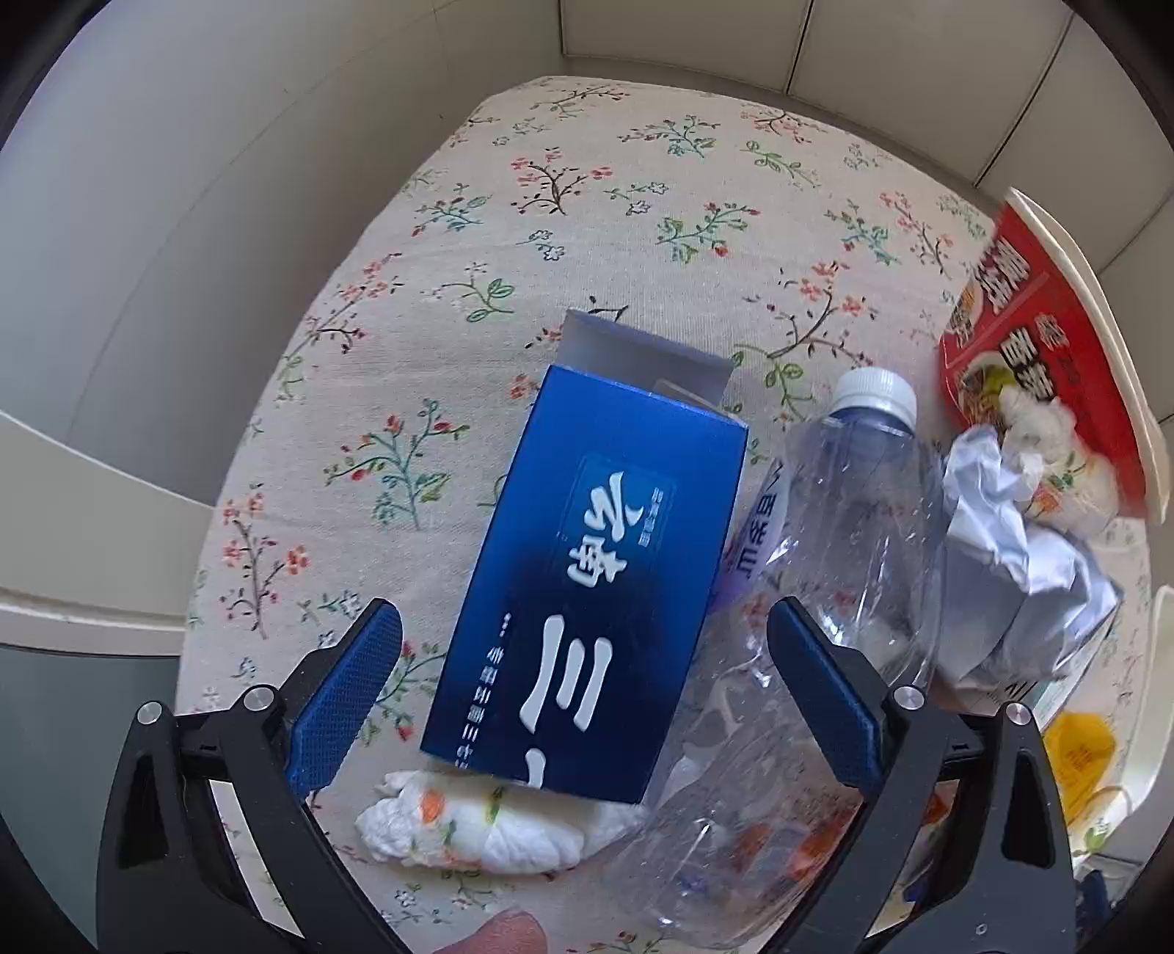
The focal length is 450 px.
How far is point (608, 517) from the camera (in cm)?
10.6
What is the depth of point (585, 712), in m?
0.095
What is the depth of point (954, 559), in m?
0.089
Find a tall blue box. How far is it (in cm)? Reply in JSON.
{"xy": [593, 588], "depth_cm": 10.2}
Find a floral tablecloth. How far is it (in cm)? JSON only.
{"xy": [587, 221], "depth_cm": 17.5}
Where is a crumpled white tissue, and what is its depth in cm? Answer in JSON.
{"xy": [477, 823], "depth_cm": 9.5}
